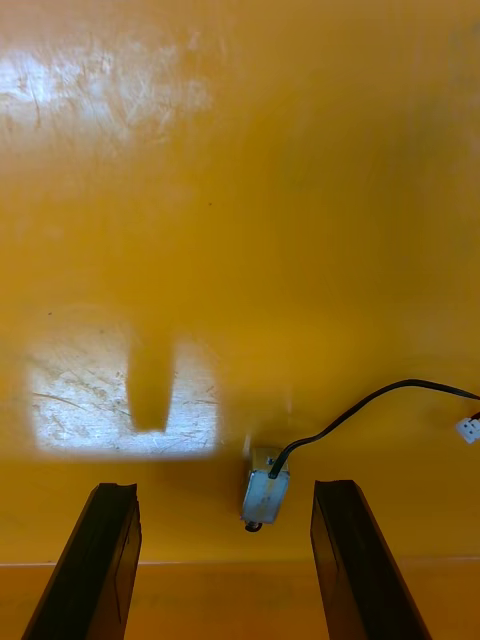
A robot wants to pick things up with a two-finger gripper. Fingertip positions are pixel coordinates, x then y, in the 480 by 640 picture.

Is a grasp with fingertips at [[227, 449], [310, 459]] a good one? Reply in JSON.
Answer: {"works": true}

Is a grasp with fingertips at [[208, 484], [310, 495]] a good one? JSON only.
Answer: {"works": true}

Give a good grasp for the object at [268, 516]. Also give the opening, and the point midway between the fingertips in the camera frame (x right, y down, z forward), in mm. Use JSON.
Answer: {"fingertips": [[208, 468], [320, 479]], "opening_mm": 34, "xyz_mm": [10, 49, 117]}

